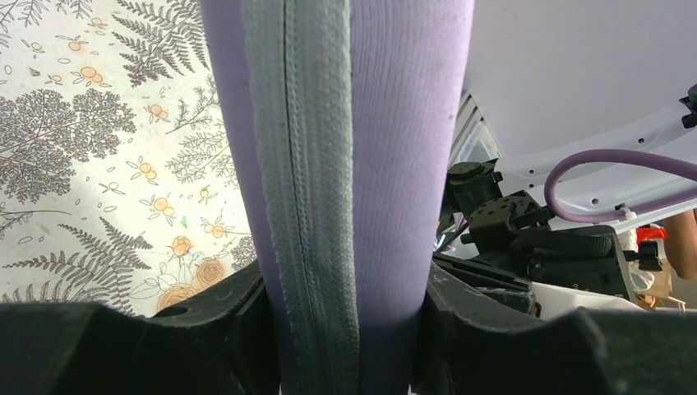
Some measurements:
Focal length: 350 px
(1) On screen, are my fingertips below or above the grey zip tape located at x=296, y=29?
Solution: The fingertips appear below the grey zip tape located at x=296, y=29 in the picture.
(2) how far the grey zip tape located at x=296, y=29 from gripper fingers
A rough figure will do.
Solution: Around 10 cm to the grey zip tape located at x=296, y=29.
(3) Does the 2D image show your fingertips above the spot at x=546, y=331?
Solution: Yes.
